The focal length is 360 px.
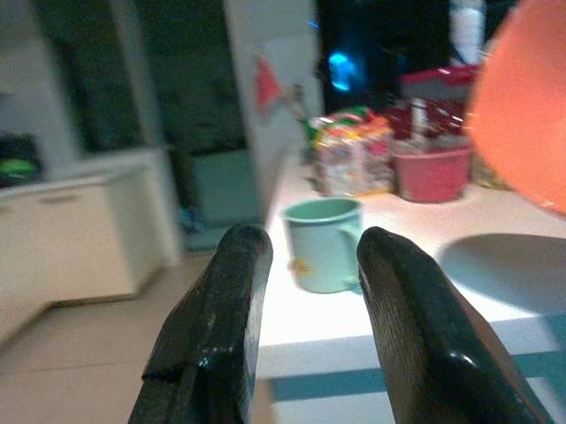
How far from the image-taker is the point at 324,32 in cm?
83.7

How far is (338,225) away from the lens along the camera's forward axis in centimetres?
32.7

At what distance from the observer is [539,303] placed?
28.4 cm

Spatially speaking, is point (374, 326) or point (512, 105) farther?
point (512, 105)

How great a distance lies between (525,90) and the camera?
0.28 meters

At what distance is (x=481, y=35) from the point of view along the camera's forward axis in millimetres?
787

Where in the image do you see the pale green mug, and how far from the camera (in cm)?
[325, 242], 33.2 cm

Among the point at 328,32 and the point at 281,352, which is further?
the point at 328,32

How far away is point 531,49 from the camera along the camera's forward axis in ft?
0.90

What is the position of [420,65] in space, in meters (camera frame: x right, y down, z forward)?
(0.313, -0.337, 0.832)

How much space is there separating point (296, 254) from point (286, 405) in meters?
0.13

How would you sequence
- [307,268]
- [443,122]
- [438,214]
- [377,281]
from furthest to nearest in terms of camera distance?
[443,122], [438,214], [307,268], [377,281]

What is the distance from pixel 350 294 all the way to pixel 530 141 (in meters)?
0.19

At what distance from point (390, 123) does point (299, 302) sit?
1.503 feet

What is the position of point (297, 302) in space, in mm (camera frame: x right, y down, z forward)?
(11, 89, 346)

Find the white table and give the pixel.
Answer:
(496, 275)

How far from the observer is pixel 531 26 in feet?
0.89

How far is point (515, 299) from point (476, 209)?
24.6cm

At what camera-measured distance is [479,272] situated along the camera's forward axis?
0.34 metres
